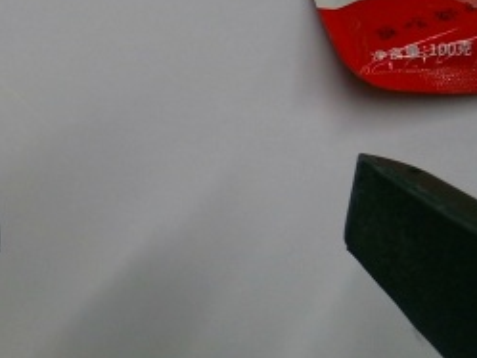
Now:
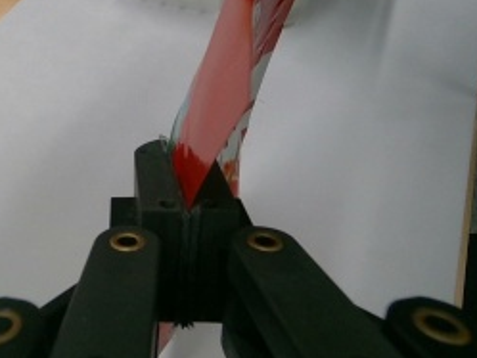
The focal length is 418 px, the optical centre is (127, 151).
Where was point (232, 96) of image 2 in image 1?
moved
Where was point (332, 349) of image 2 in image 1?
on the gripper
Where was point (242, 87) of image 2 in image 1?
moved
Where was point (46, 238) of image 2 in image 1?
[97, 2]
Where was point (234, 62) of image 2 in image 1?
moved
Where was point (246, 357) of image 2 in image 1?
on the gripper
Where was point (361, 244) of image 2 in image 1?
out of view
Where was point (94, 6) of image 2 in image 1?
out of view
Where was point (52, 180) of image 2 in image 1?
out of view
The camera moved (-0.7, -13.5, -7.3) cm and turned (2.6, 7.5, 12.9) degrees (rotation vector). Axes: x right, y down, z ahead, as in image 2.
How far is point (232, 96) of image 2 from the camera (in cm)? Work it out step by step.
In image 1: it moved, so can't triangulate
Depth ≈ 9.0 cm
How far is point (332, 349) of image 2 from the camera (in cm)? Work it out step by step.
In image 1: it moves with the camera, so can't triangulate
Depth ≈ 5.1 cm
